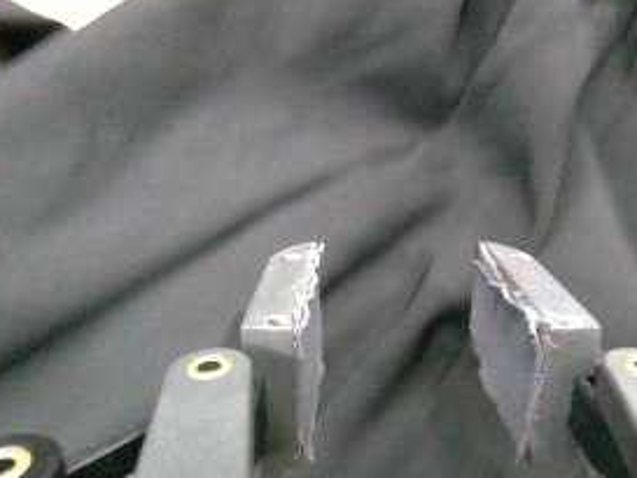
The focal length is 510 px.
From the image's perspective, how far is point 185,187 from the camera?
0.197 meters

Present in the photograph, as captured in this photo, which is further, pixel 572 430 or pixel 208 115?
pixel 208 115

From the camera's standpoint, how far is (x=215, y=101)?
210 mm

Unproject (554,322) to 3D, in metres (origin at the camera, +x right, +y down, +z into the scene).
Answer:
(0.034, 0.012, 0.070)

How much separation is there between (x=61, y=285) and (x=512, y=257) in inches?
6.12

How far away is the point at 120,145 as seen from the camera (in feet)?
0.642

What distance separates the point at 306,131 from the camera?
21.6cm

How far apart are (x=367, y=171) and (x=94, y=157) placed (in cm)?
10.3

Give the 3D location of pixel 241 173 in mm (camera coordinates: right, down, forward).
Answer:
(-30, -26, 203)

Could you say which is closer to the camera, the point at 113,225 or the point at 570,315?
the point at 570,315

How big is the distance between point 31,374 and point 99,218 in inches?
2.29

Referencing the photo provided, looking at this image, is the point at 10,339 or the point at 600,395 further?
the point at 10,339

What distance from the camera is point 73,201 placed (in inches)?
7.52

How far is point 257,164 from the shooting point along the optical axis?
206 mm

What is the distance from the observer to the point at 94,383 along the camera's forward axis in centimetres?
17.6

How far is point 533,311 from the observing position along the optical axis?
0.246 ft

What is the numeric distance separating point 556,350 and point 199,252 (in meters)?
0.146
